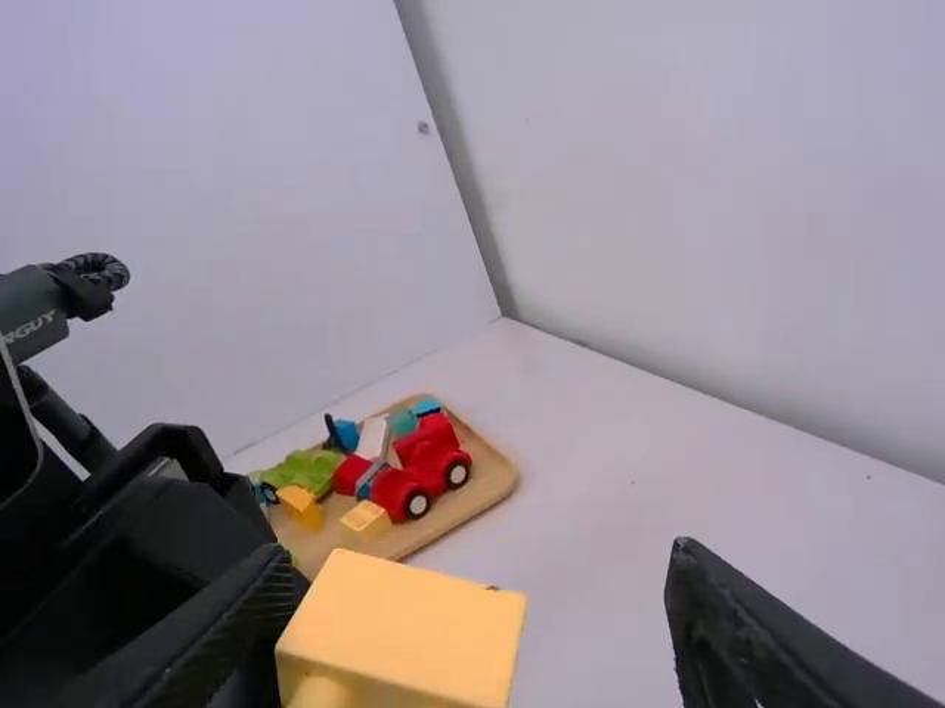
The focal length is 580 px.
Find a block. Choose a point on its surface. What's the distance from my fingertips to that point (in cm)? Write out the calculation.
Where the fingertips would meet: pixel (478, 572), depth ≈ 9.5 cm
Block: pixel (403, 629), depth ≈ 8.3 cm
Forward = object depth − fingertip depth = 8.3 − 9.5 = -1.2 cm
Right of the fingertips ≈ -1.1 cm
Down from the fingertips ≈ 0.4 cm
Distance = √(forward² + right² + down²) = √((-1.2)² + (-1.1)² + 0.4²) = 1.7 cm
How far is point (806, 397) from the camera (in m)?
0.484
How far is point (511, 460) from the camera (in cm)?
54.6
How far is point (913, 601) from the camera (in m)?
0.319
